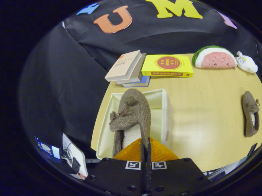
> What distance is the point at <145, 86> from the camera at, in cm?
Depth: 46.6 centimeters.
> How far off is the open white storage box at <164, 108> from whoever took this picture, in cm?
Approximately 19.3 centimeters.
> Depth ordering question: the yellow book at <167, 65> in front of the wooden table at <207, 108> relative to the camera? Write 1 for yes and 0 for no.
0
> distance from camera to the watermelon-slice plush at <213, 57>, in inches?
It's 9.6 inches away.
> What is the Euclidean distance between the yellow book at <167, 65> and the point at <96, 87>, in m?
It comes to 0.771 meters.
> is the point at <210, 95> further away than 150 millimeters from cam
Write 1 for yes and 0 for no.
1
